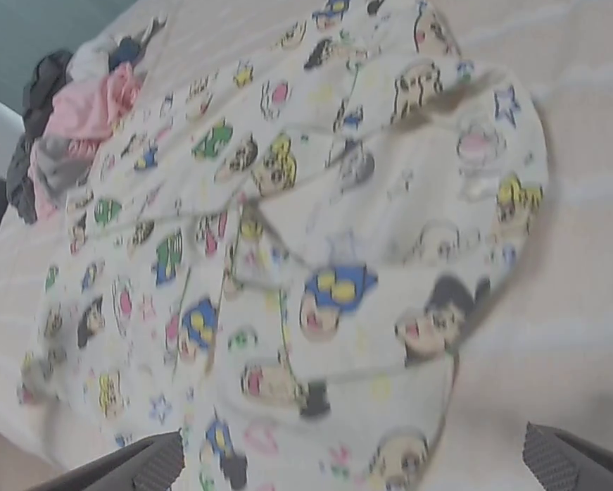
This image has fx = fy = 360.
[request] As seen in the photo, which lies farther from the camera: the surface at (540, 5) or the surface at (20, 238)? Answer in a sentence.
[reply] It would be the surface at (20, 238).
[request] Tell me the distance from the viewpoint to the surface at (42, 252). Tell me briefly.
[reply] Somewhere near 60 cm.
[request] what is distance between the surface at (193, 3) and the surface at (42, 252)
Tell me briefly.
[reply] About 61 cm apart.
[request] Ranking the surface at (496, 375) and the surface at (115, 144) by distance from the camera, which comes out farther? Tell me briefly.
[reply] The surface at (115, 144), by depth.
